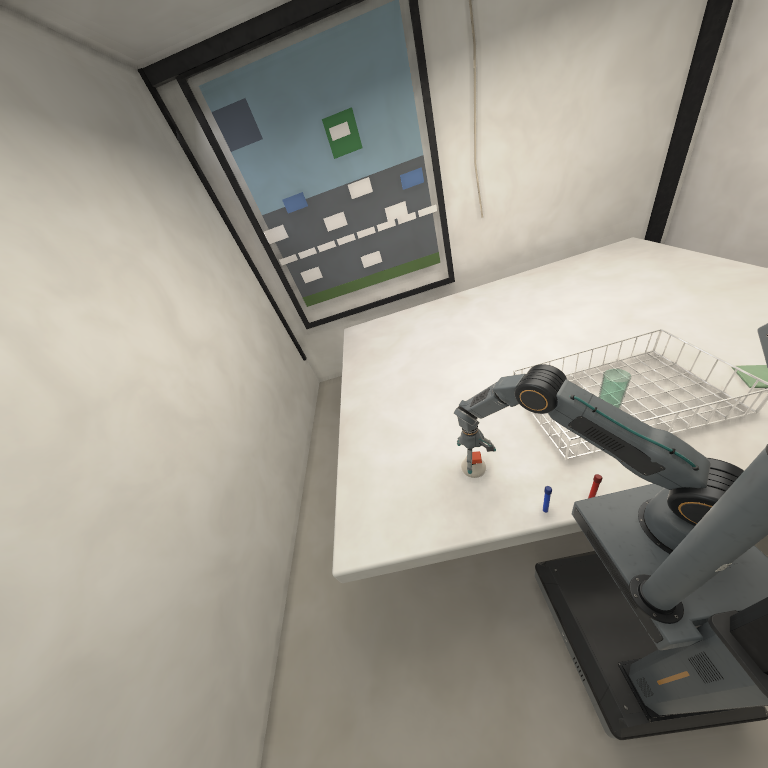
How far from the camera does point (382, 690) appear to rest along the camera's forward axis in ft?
4.231

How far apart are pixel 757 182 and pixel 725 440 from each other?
2.459m

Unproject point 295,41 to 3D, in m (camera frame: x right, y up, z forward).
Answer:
(-0.574, 2.220, 1.801)

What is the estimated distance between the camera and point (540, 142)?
222.9 cm

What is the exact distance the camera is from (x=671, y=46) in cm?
197.1

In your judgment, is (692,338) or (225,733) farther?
(692,338)

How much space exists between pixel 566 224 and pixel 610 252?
519 mm

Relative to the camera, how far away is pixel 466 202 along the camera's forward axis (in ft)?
7.980

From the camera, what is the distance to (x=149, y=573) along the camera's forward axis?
3.320 feet

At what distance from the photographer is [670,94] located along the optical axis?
2125 mm

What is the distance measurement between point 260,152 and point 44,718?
2903mm

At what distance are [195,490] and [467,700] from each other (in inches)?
59.58

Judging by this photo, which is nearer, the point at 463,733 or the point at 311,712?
the point at 463,733

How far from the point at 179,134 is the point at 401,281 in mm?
1956

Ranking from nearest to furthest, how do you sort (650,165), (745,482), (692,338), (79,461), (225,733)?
(745,482) → (79,461) → (225,733) → (692,338) → (650,165)

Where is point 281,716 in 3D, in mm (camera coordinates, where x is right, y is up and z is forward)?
(-487, -1579, 1320)

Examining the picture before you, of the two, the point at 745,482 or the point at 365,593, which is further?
the point at 365,593

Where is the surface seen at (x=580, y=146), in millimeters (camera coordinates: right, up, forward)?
(1603, 1938, 2268)

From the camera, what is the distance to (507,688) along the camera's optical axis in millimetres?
1188

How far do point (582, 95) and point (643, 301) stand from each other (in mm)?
1689

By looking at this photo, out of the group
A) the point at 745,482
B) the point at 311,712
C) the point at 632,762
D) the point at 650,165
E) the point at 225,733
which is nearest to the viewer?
the point at 745,482

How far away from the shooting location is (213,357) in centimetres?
168.0

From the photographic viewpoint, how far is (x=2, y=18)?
106.2cm
